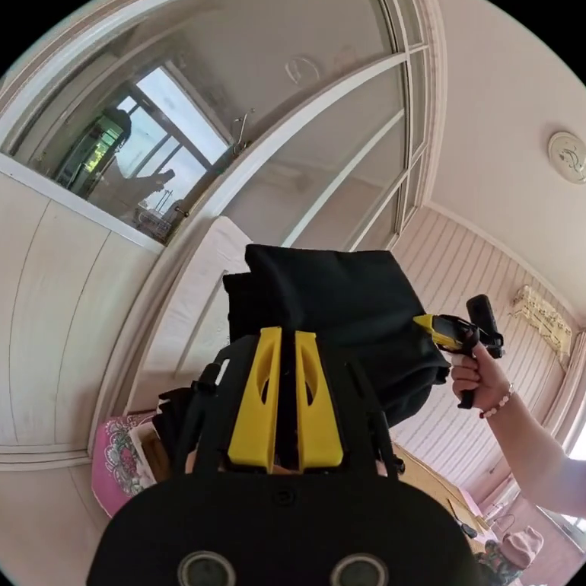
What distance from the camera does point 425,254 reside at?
7.497 feet

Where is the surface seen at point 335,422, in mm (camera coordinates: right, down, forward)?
(15, 44, 64)

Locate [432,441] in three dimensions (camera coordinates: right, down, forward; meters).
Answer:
(1.585, 1.583, 1.710)

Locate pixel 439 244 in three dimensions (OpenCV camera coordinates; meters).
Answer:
(1.767, -0.647, 2.256)

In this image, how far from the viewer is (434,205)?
236.3cm

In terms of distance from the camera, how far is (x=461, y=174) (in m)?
1.704

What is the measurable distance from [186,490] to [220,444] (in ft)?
0.063

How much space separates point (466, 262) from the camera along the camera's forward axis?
6.760 feet

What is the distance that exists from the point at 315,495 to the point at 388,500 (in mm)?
20

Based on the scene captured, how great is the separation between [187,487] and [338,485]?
4.1 centimetres

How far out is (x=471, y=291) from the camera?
1937 millimetres

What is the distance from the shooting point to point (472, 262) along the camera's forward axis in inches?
80.00

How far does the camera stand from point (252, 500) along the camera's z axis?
0.037 metres

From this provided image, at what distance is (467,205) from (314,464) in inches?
117.75

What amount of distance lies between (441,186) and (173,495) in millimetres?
3020

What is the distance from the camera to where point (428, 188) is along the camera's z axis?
2199 mm

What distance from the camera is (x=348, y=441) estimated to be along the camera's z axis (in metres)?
0.058
